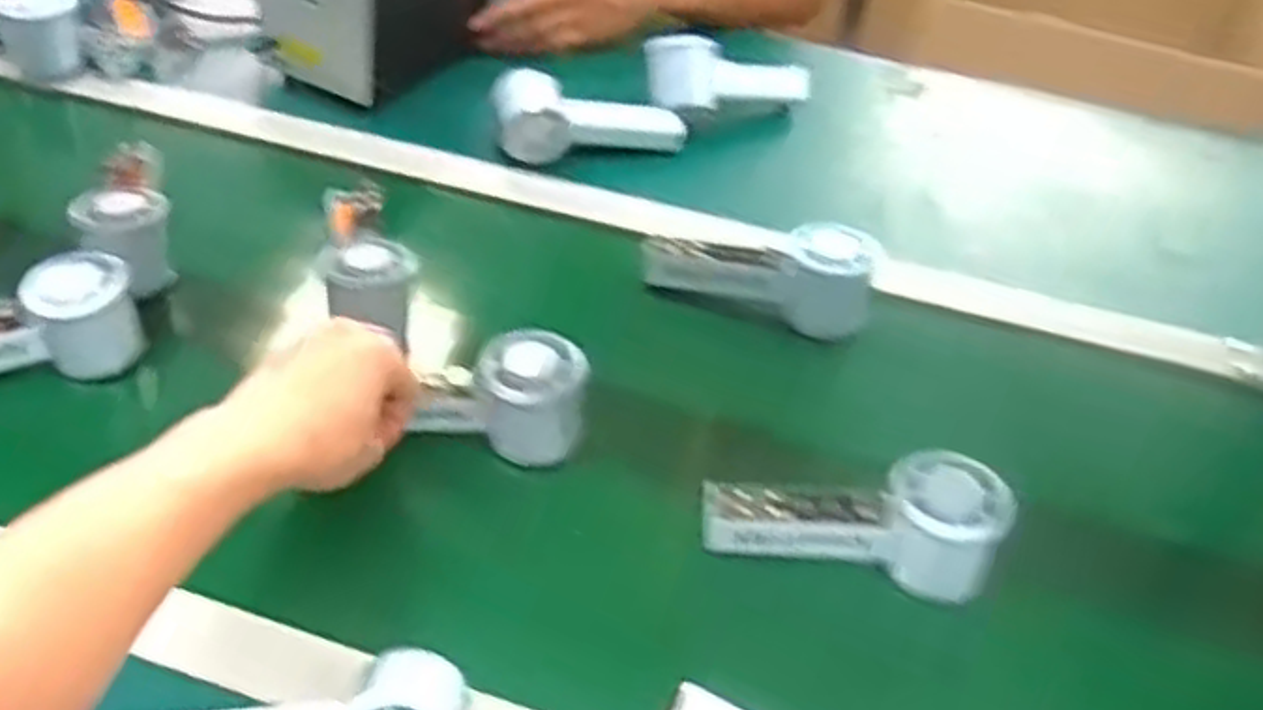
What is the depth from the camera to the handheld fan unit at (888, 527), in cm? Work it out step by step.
Edges: (703, 483), (998, 549)
True span across the line of sight ≈ 16.4 cm
Span in the image = sqrt((998 - 703)^2 + (549 - 483)^2) = 302 px
Focal length ≈ 1130 px
Depth = focal length * true span / span in the image = 1130 * 16.4 / 302 = 61.4 cm
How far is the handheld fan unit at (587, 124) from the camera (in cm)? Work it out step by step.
Edges: (490, 92), (680, 149)
True span across the line of sight ≈ 16.3 cm
Span in the image = sqrt((680 - 490)^2 + (149 - 92)^2) = 198 px
Depth = focal length * true span / span in the image = 1130 * 16.3 / 198 = 93.0 cm
